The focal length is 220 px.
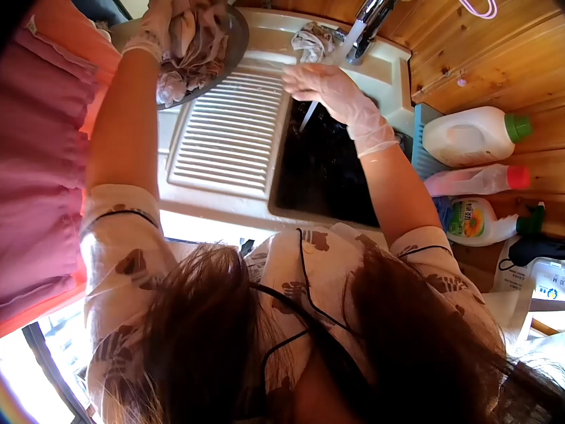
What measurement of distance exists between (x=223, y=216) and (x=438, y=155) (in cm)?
51.3

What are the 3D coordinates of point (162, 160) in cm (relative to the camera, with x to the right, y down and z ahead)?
(-27.3, -11.4, 42.7)

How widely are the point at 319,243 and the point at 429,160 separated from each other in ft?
1.229

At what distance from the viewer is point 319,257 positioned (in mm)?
263

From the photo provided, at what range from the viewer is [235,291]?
0.167 m

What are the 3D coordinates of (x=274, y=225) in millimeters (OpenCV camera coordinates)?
(-17, 28, 441)

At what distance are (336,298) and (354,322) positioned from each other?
0.036 m

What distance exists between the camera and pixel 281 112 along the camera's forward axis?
0.460 metres

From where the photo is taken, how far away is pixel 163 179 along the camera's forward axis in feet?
1.410

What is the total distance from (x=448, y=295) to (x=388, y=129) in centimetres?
22.2

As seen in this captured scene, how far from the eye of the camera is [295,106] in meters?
0.549

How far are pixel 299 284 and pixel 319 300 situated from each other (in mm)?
45

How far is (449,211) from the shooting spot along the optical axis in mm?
427

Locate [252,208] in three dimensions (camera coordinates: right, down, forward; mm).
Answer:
(-60, -7, 441)

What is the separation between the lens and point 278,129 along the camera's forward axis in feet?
1.496

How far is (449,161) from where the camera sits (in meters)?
0.394

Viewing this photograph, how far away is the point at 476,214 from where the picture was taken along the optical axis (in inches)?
13.52
